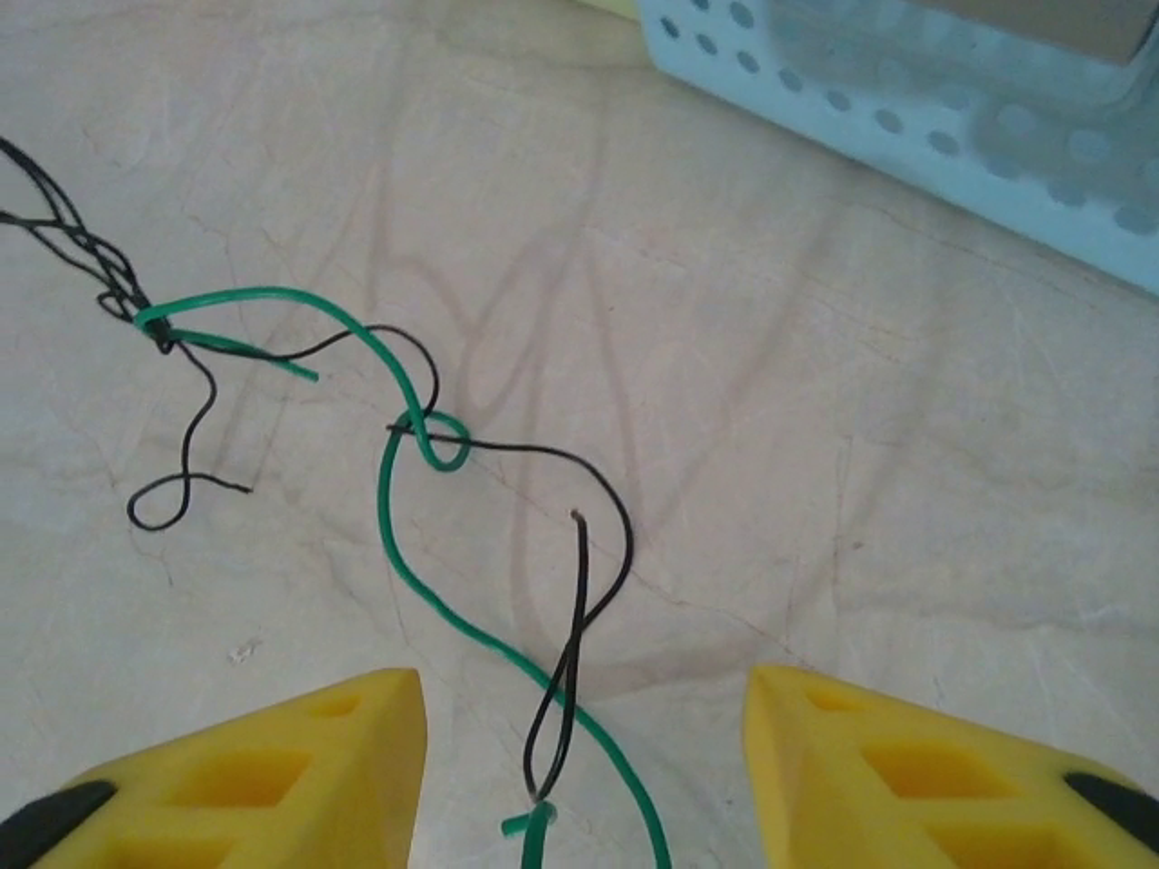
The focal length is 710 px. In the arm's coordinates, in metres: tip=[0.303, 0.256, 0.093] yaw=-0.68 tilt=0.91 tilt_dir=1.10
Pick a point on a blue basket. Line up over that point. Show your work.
Blue basket: at (1027, 134)
Going straight down, the gripper lands at: (672, 728)
Gap right in the picture: about 0.089 m
Gap up in the picture: about 0.113 m
Picture right, in the arm's axes = (cos(yaw), sin(yaw)) = (cos(-0.68), sin(-0.68)) = (0.778, -0.629)
Picture up, in the arm's axes = (-sin(yaw), cos(yaw)) = (0.629, 0.778)
Move = gap right * picture right + gap up * picture up = 0.089 * (0.778, -0.629) + 0.113 * (0.629, 0.778) = (0.140, 0.032) m
Goal = tip + move = (0.303, 0.256) + (0.140, 0.032) = (0.443, 0.288) m
Length of the move = sqrt(0.140^2 + 0.032^2) = 0.144 m
Lined up to begin with (within 0.02 m)? 0.144 >= 0.02, so no
